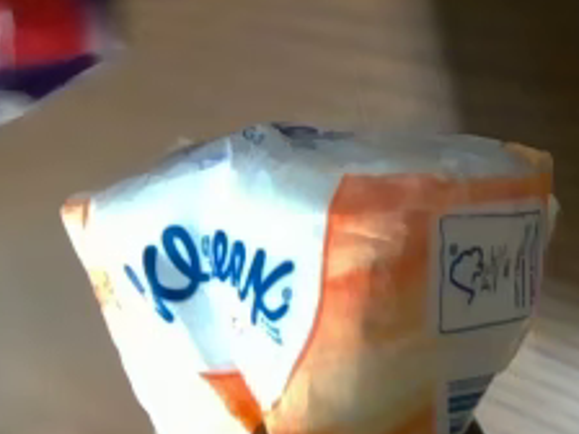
Can you tell me which is farther away, the point at [91, 399] or the point at [42, 161]?
Answer: The point at [91, 399].
Given the point at [42, 68] and the point at [63, 130], return the one farther from the camera.
Answer: The point at [63, 130].
Estimate how far from the lens the point at [536, 427] is.
Answer: 0.140 metres.
Is it the case that the point at [78, 275] lies farther from the camera than the point at [63, 60]? Yes or no?
Answer: Yes.
Estimate how far the point at [91, 399] lies from the point at [63, 60] in the physical scene.
Answer: 0.166 metres.
